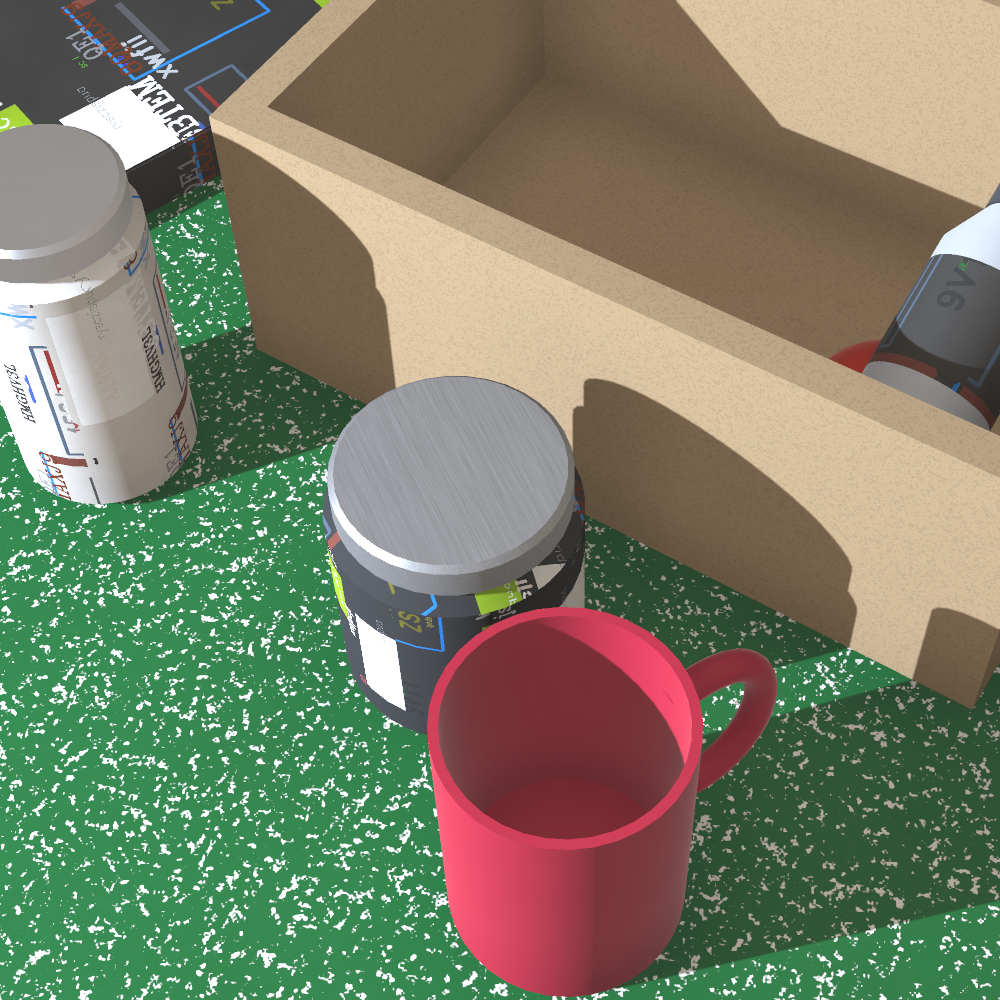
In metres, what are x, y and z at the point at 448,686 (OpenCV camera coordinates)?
(-0.014, 0.052, 0.528)

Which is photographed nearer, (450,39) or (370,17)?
(370,17)

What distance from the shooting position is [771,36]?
728mm

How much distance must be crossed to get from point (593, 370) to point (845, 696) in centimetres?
13.9

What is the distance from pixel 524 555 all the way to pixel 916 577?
0.428 feet

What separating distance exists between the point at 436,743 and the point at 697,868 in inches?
5.06

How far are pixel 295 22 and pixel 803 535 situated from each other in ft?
1.119

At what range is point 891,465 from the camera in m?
0.565

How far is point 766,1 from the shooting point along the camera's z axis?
28.22 inches

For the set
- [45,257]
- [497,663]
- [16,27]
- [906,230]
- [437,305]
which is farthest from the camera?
[16,27]

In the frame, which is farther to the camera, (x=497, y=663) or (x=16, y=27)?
(x=16, y=27)

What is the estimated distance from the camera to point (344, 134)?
27.28 inches

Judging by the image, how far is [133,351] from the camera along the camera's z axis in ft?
2.085

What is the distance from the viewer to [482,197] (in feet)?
2.545

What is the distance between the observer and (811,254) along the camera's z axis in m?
0.752

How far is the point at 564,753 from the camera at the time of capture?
605 millimetres

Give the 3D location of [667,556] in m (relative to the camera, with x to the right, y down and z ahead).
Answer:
(0.059, 0.020, 0.673)
